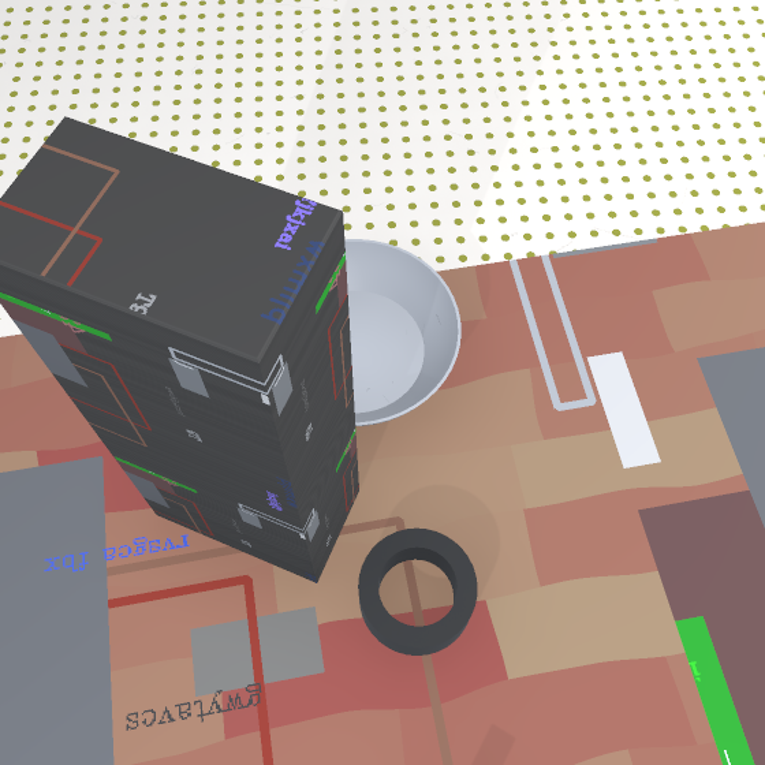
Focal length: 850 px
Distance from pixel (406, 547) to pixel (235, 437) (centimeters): 13.5
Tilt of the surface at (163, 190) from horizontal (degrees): 0
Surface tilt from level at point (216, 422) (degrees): 90
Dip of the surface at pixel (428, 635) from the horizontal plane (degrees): 0
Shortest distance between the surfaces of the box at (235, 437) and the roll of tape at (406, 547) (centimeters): 1.7
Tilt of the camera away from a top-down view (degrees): 27
